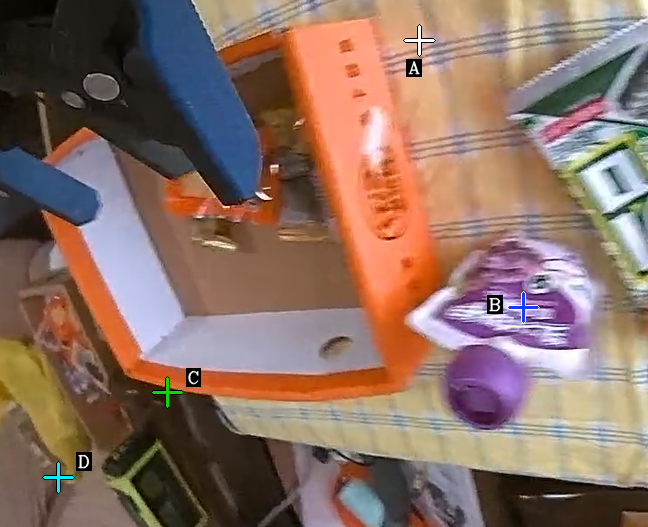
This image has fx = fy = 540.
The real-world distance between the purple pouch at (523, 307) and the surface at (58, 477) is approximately 1.298m.
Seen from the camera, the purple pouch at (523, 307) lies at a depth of 0.220m.
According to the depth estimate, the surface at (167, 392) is 0.633m from the camera.
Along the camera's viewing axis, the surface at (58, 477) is 1.155m out.
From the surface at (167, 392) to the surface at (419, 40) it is 0.521m.
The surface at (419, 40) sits 0.247m from the camera.
